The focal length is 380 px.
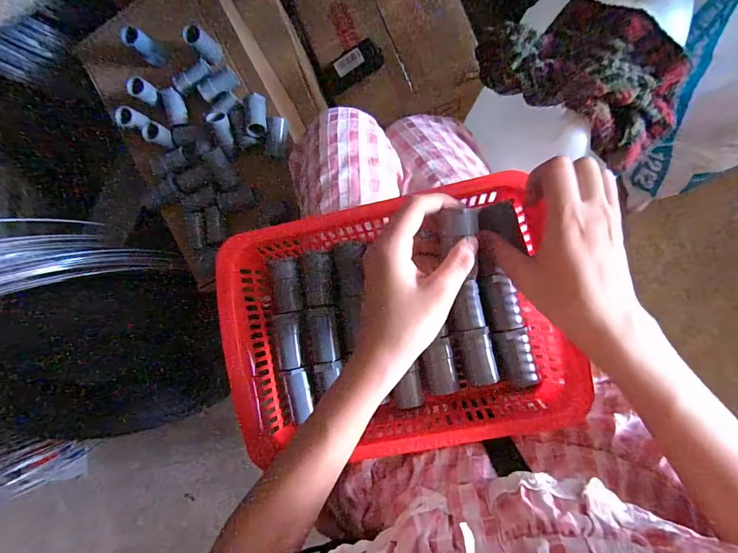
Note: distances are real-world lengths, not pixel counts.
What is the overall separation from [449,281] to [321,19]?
652 millimetres

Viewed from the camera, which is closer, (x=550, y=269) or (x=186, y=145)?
(x=550, y=269)

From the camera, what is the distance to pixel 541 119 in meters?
0.479

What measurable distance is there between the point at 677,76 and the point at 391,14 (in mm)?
478

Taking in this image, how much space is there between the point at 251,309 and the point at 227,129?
0.991 feet

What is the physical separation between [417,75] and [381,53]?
3.02 inches

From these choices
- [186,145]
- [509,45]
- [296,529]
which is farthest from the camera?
[186,145]

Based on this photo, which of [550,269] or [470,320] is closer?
[550,269]

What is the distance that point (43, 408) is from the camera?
0.919 metres

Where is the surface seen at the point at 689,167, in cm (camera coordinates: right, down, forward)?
(59.0, -20.1, 71.5)

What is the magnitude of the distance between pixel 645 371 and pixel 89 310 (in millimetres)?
931

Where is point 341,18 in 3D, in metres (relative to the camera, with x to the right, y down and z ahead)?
(-0.049, -0.464, 0.691)

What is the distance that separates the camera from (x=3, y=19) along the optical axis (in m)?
0.320

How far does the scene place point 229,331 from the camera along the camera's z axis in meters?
0.320

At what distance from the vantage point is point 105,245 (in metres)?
0.739

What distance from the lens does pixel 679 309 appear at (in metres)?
0.879

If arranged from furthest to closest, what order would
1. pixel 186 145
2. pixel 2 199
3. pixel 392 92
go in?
pixel 2 199
pixel 392 92
pixel 186 145

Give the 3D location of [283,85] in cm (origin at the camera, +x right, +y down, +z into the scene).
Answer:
(-13.5, -30.1, 60.3)

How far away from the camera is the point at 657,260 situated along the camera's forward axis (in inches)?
35.20

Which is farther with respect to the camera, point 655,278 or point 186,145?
point 655,278

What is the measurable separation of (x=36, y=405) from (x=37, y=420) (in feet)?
0.120

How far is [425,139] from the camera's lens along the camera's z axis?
1.392 ft

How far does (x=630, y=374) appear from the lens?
0.248m
